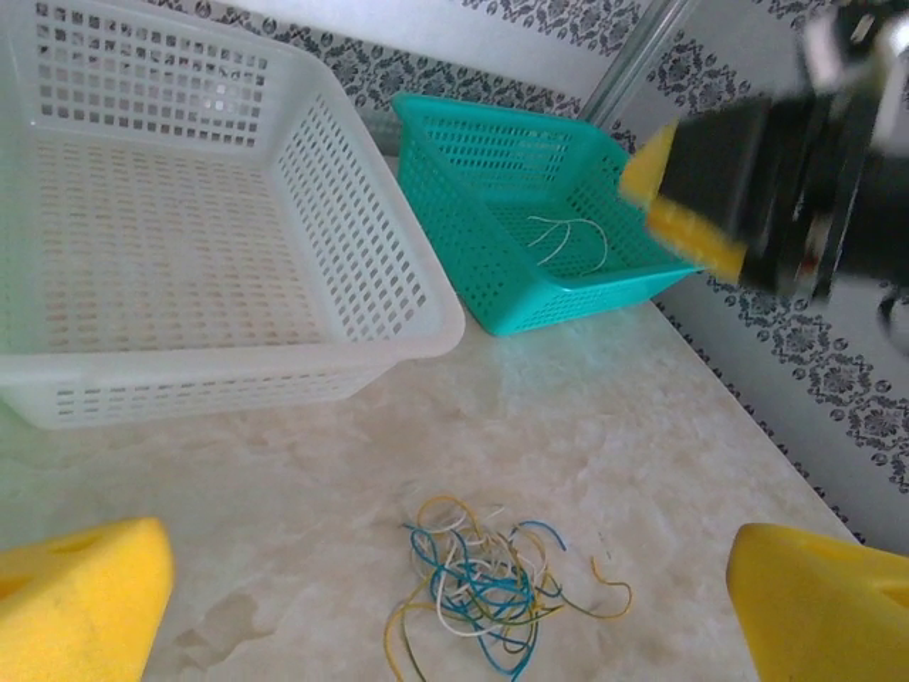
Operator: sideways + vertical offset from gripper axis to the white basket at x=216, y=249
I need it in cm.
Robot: The in-plane displacement from the gripper axis to the white basket at x=216, y=249 amounts to 17.9 cm to the left and 4.9 cm down.
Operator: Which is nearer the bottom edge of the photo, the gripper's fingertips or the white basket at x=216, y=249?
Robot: The gripper's fingertips are nearer the bottom of the photo than the white basket at x=216, y=249.
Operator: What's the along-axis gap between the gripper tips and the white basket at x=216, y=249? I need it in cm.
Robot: The fingertips would draw level with the white basket at x=216, y=249 after a forward move of 34.6 cm.
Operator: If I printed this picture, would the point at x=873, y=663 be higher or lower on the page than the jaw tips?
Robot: The point at x=873, y=663 is lower in the picture.
